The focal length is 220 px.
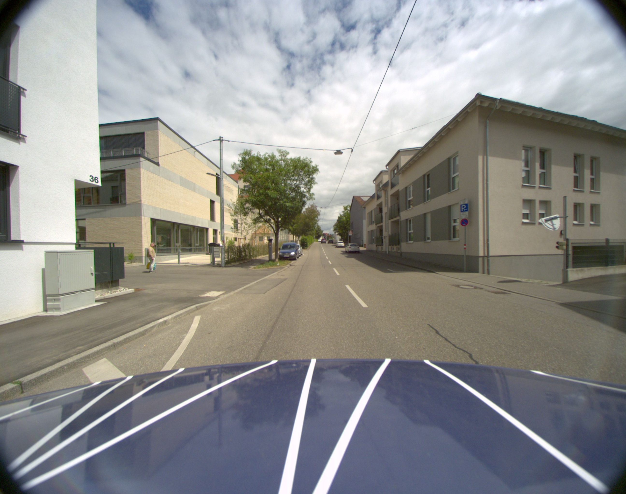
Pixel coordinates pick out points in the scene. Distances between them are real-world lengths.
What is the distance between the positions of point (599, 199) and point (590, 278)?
33.0 feet

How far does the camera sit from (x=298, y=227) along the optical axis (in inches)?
2063

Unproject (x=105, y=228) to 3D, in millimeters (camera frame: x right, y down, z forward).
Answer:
(-15734, -1554, 16570)

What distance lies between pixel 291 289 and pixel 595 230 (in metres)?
19.1

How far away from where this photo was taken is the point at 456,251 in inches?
499

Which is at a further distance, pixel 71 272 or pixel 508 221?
pixel 508 221

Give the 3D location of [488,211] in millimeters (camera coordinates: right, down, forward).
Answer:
(8525, -1849, 10746)

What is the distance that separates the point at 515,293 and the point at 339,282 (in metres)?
6.02

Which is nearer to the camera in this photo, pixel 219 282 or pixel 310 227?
pixel 219 282

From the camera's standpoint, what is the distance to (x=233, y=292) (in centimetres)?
798

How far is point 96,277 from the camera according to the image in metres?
6.14

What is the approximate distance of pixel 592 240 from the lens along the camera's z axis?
13.5m

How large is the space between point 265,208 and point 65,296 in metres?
10.3

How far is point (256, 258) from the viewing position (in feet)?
71.2

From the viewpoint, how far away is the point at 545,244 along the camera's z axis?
12.2 metres

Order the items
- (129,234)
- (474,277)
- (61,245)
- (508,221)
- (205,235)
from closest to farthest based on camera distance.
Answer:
(61,245), (474,277), (508,221), (129,234), (205,235)

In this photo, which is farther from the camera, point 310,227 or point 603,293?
point 310,227

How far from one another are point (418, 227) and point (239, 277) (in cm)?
1395

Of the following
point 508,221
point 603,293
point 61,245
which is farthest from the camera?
point 508,221

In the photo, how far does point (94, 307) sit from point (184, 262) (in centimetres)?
1360

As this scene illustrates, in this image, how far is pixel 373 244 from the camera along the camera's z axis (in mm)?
32320

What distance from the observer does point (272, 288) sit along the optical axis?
8.69 m

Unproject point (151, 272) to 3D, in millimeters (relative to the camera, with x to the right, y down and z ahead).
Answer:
(-8925, 1273, 12059)
